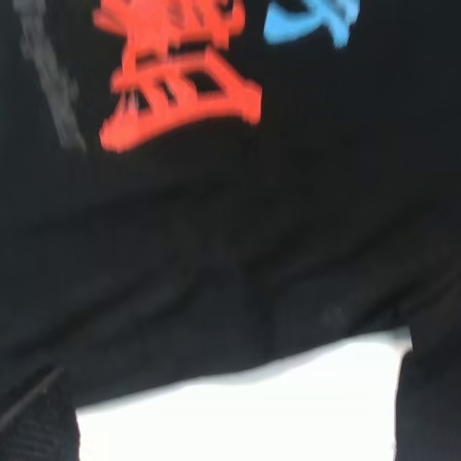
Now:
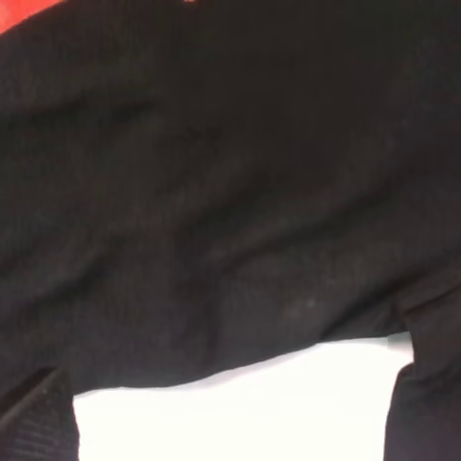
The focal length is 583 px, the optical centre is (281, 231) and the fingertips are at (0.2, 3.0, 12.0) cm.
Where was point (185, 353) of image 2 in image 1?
[250, 349]
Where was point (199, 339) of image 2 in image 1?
[259, 339]
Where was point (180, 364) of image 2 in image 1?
[245, 357]
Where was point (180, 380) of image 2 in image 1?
[245, 368]
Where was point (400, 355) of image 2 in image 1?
[402, 343]
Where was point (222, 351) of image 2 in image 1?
[275, 346]
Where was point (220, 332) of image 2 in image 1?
[273, 331]
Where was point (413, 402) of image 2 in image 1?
[414, 381]
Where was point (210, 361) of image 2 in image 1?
[267, 354]
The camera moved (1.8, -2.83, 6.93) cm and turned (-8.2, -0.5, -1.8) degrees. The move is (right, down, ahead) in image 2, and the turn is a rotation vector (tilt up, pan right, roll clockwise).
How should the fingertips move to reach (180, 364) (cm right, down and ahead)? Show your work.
In image 1: (245, 357)
Lens distortion: small
Corrected for the turn = (245, 357) rotated by (8.2, 0.5, 1.8) degrees = (248, 271)
Disparity in y = 271 - 364 = -93 px
Pixels from centre = 271 - 231 = 40 px
Depth = (focal length · move down - pixels from centre · move ahead) / disparity = (583 · (-2.83) - 40 · 6.93) / (-93) = (-1649.89 - 277.2) / (-93) = -1927.09 / (-93) = 20.7 cm
Right of the camera = (x - centre x) · depth / focal length = (180 - 281) · 20.7 / 583 = -3.6 cm
Down from the camera = (y - centre y) · depth / focal length = (364 - 231) · 20.7 / 583 = 4.7 cm
From the fingertips = (right, down, depth) - fingertips = (-3.6, 4.7, 20.7) - (0.2, 3.0, 12.0) = (-3.8, 1.7, 8.7) cm
Would the fingertips close on that exact spot? no
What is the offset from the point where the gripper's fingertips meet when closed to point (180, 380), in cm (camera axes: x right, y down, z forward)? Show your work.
In image 1: (245, 368)
Lens distortion: small
Corrected for the turn = (245, 368) rotated by (8.2, 0.5, 1.8) degrees = (248, 281)
Disparity in y = 281 - 380 = -99 px
Pixels from centre = 281 - 231 = 50 px
Depth = (focal length · move down - pixels from centre · move ahead) / disparity = (583 · (-2.83) - 50 · 6.93) / (-99) = (-1649.89 - 346.5) / (-99) = -1996.39 / (-99) = 20.2 cm
Right of the camera = (x - centre x) · depth / focal length = (180 - 281) · 20.2 / 583 = -3.5 cm
Down from the camera = (y - centre y) · depth / focal length = (380 - 231) · 20.2 / 583 = 5.2 cm
From the fingertips = (right, down, depth) - fingertips = (-3.5, 5.2, 20.2) - (0.2, 3.0, 12.0) = (-3.7, 2.2, 8.2) cm
Would the fingertips close on that exact spot? no
